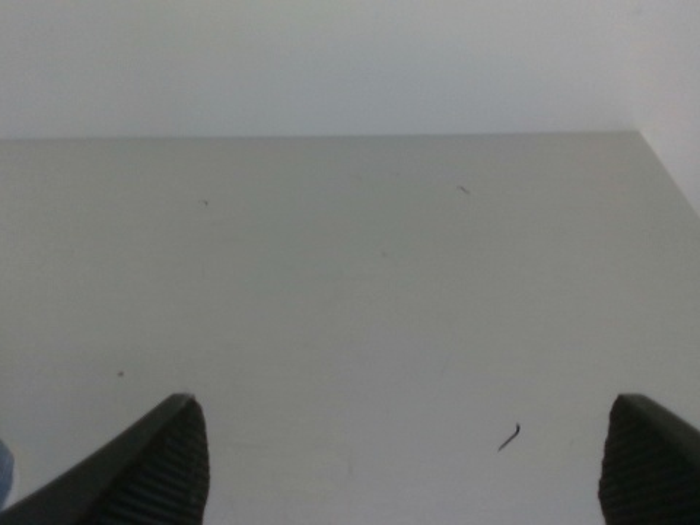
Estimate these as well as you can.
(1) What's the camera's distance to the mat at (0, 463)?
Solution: 32.0 cm.
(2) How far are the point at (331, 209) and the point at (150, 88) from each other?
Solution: 24.3 cm.
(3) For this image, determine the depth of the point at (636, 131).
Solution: 62.1 cm.
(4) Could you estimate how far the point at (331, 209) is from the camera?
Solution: 52.3 cm.
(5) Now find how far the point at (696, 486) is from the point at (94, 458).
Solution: 8.1 cm.
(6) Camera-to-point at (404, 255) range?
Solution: 46.2 cm.
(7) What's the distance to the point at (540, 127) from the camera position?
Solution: 62.8 cm.
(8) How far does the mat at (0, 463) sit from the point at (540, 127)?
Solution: 51.5 cm.
